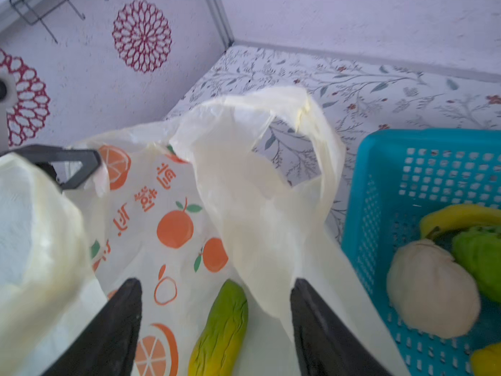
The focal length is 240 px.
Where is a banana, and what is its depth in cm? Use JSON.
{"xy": [472, 213], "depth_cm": 27.0}
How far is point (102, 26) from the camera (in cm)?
58.9
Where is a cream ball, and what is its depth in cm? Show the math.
Location: (432, 288)
Edge pixels: (402, 320), (459, 265)
Size in pixels = √((459 - 402)² + (320 - 265)²) = 79 px
Real size ≈ 7.5 cm
Depth = focal length · real size / size in pixels = 240 · 7.5 / 79 = 22.8 cm
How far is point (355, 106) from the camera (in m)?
0.455
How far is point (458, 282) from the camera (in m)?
0.225
